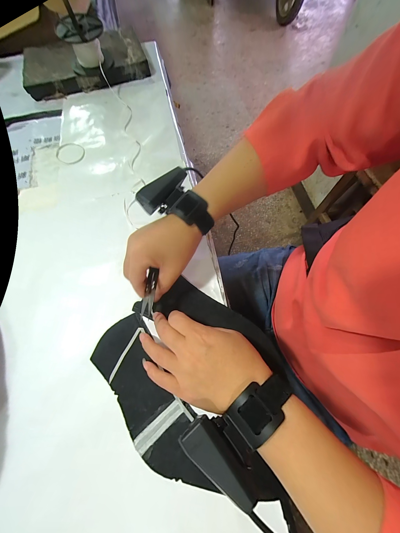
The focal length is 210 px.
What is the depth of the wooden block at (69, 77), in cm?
49.5
